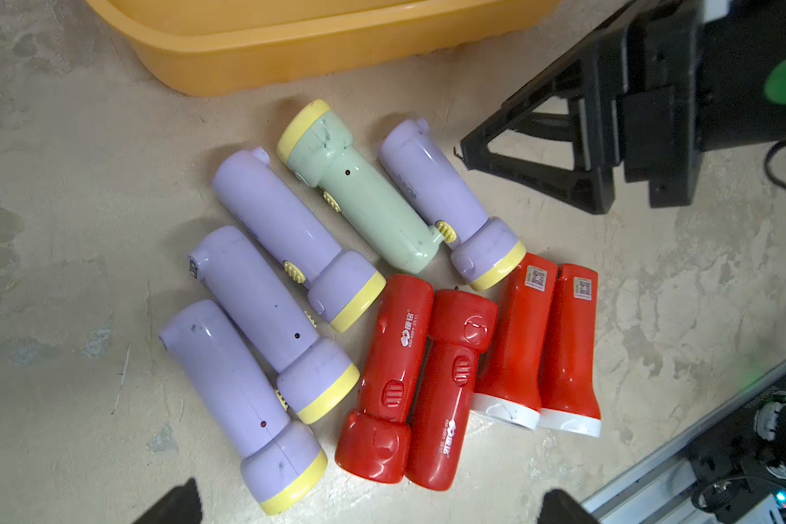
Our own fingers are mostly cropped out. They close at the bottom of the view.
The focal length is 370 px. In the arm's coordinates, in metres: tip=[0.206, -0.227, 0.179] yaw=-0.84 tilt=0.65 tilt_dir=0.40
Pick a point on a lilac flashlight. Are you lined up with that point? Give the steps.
Lilac flashlight: at (284, 458)
Where the gripper would land, going straight down: (322, 424)
Error right in the image ≈ -0.020 m
Error up in the image ≈ -0.015 m
Image right, in the arm's axes = (cos(yaw), sin(yaw)) = (cos(-0.84), sin(-0.84)) = (0.667, -0.745)
Image up, in the arm's axes = (-sin(yaw), cos(yaw)) = (0.745, 0.667)
Move = error right × image right + error up × image up = -0.020 × (0.667, -0.745) + (-0.015) × (0.745, 0.667) = (-0.025, 0.005) m
Target = tip + move = (0.206, -0.227) + (-0.025, 0.005) = (0.181, -0.222) m
Distance to move = √((-0.025)² + 0.005²) = 0.025 m
Lined up (within 0.02 m)? 0.025 ≥ 0.02, so no
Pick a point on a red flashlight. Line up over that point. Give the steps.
Red flashlight: at (465, 315)
Where the gripper would land, going straight down: (322, 424)
Error right in the image ≈ 0.089 m
Error up in the image ≈ 0.061 m
Image right, in the arm's axes = (cos(yaw), sin(yaw)) = (cos(-0.84), sin(-0.84)) = (0.667, -0.745)
Image up, in the arm's axes = (-sin(yaw), cos(yaw)) = (0.745, 0.667)
Move = error right × image right + error up × image up = 0.089 × (0.667, -0.745) + 0.061 × (0.745, 0.667) = (0.105, -0.026) m
Target = tip + move = (0.206, -0.227) + (0.105, -0.026) = (0.311, -0.253) m
Distance to move = √(0.105² + (-0.026)²) = 0.108 m
Lined up to begin with (within 0.02 m)? 0.108 ≥ 0.02, so no
